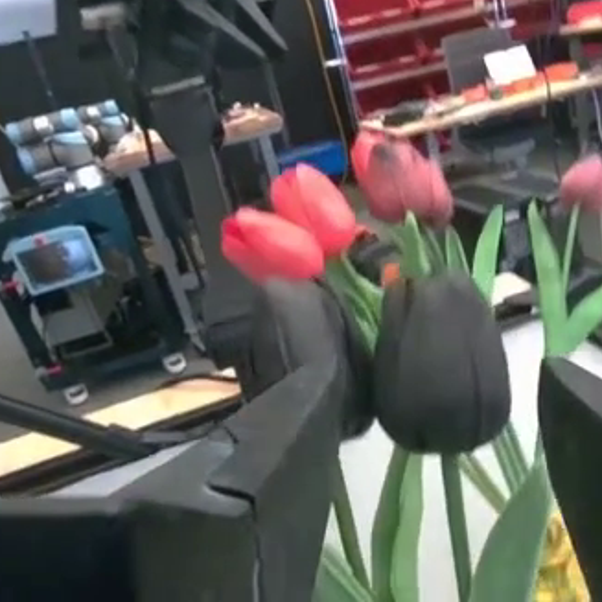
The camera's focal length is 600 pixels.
What width must the gripper clear to close on the dark-headed tulip at [440, 363]? In cm, please. Roughly is fine. Number only.
3
which one is more distant the dark-headed tulip at [440, 363] or the long leaf at [599, 304]
long leaf
what's the real distance the green leaf at [509, 558] to the long leaf at [599, 304]
In cm, please. Roughly is fine. Number only.
25
